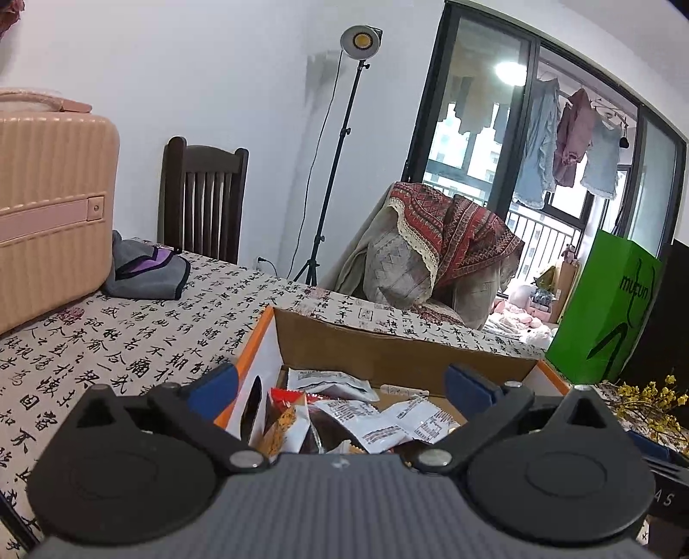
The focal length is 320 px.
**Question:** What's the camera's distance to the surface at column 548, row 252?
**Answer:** 10.8 ft.

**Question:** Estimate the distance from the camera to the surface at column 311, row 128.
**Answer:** 5.1 ft.

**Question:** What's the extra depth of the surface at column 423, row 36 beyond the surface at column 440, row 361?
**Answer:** 3.6 ft.

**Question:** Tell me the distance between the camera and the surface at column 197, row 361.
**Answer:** 1.0 ft.

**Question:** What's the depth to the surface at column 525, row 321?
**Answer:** 9.8 ft.

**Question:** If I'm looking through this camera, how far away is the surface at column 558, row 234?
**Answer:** 10.5 ft.

